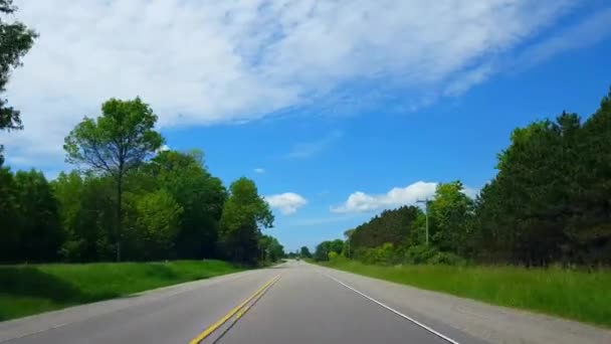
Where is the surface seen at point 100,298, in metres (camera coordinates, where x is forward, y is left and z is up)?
(31.73, 9.53, -5.88)

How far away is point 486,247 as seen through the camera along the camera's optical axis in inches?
2491

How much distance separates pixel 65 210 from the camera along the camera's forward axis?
243ft

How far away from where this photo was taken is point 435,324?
55.4 ft

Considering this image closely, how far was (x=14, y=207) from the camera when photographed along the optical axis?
57.0m

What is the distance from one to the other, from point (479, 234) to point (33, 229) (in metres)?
42.9

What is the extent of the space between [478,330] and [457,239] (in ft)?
206

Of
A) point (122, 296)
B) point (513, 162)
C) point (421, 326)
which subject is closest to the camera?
point (421, 326)

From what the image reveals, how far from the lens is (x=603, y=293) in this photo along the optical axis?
19.1 m

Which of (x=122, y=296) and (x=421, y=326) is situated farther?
(x=122, y=296)

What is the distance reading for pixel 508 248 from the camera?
57688mm

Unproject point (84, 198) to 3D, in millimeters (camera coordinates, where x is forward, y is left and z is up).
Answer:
(74812, 24229, -2925)

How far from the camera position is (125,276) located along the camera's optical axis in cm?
4647

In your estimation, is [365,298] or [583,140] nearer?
[365,298]

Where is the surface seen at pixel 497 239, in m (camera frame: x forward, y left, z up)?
(58.50, -16.53, -5.83)

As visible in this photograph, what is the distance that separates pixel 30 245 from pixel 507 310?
54912mm

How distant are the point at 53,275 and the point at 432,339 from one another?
83.8 ft

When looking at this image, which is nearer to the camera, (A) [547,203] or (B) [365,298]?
(B) [365,298]

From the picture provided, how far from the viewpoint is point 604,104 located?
4416 cm

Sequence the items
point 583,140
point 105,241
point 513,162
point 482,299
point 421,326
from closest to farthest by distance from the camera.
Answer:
point 421,326
point 482,299
point 583,140
point 513,162
point 105,241

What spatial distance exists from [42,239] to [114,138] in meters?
12.2

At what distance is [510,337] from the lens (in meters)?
13.9

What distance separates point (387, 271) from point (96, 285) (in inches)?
1283
